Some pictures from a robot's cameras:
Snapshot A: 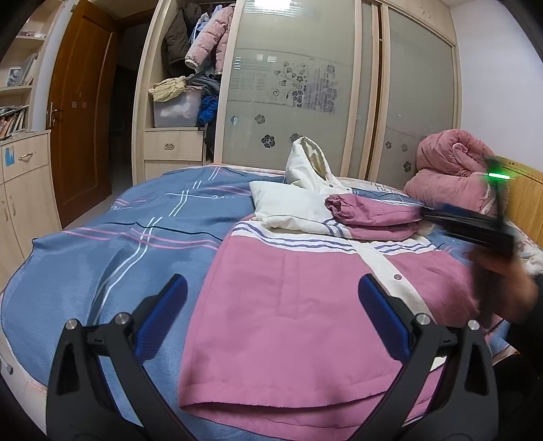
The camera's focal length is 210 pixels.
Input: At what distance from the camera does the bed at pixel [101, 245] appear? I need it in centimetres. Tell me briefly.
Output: 27.1 cm or so.
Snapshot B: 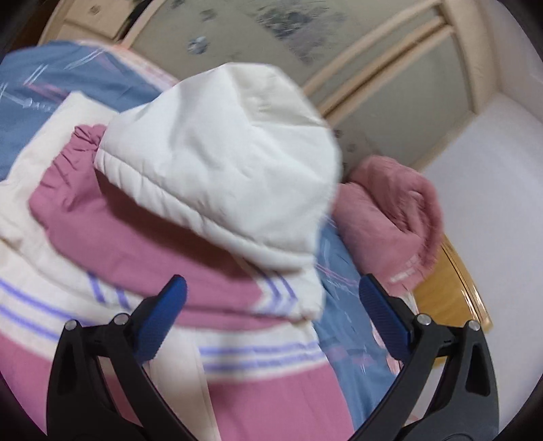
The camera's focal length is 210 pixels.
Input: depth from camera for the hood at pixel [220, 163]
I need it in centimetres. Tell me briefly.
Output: Roughly 14.6 cm.
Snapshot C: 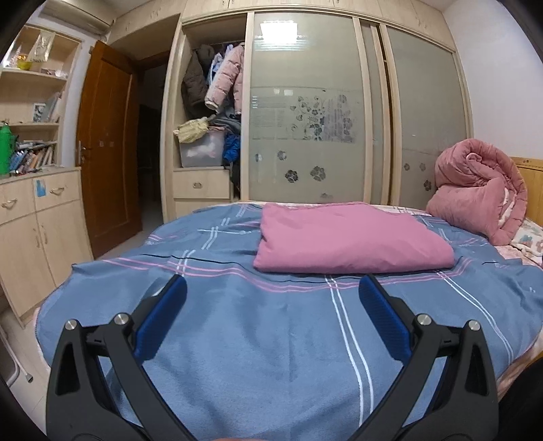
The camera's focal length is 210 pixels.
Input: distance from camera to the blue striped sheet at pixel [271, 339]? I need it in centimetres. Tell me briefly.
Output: Roughly 23.7 cm.
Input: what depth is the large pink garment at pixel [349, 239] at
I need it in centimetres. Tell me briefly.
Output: 45.8 cm.
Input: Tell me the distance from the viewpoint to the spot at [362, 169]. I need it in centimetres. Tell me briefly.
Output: Close to 120.6 cm.
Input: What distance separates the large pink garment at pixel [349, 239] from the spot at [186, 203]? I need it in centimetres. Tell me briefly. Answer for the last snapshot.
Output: Just about 124.4 cm.
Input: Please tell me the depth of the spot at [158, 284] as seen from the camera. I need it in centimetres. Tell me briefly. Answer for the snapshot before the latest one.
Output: 14.6 cm, roughly.
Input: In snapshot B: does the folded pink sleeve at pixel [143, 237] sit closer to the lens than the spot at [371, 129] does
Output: yes
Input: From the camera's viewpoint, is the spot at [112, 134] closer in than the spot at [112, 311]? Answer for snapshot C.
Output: no
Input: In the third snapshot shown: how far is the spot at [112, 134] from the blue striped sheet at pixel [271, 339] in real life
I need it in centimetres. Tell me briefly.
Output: Around 214.4 cm, point to point.
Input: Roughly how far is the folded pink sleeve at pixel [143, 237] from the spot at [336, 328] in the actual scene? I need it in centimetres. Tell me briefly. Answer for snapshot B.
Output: Around 40.1 cm.
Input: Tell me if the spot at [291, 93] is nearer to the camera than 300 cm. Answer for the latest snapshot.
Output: yes
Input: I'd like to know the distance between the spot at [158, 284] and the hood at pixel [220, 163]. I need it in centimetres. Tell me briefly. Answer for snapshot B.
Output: Approximately 10.9 cm.
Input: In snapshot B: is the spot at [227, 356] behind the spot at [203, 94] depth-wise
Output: yes
